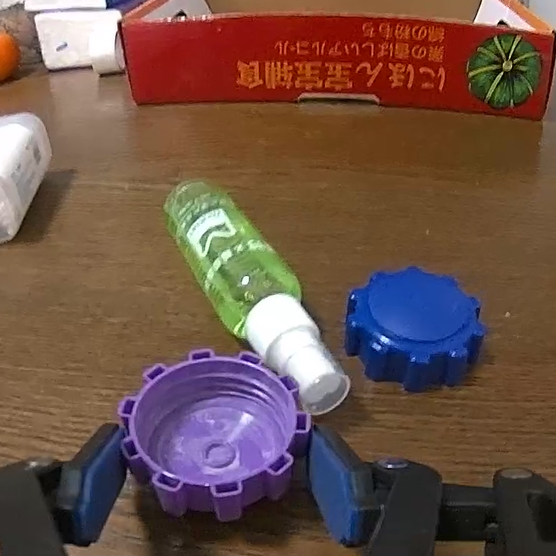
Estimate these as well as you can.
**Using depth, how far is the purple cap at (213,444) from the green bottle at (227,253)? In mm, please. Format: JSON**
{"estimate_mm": 86}

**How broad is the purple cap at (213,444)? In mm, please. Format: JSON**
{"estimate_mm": 47}

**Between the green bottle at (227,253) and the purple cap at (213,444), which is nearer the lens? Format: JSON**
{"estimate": "purple cap"}

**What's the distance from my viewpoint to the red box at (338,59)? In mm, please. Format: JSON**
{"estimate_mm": 376}

